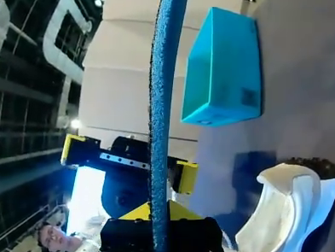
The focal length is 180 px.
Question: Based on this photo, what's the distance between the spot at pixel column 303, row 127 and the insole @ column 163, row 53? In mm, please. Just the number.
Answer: 308

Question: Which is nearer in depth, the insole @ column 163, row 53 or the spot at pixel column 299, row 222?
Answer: insole @ column 163, row 53

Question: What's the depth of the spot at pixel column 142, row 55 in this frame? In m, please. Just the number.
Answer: 1.867

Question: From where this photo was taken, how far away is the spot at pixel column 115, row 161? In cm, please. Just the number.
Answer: 21.0

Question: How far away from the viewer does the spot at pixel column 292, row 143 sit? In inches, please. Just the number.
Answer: 10.9

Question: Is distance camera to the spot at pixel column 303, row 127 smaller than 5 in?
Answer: No

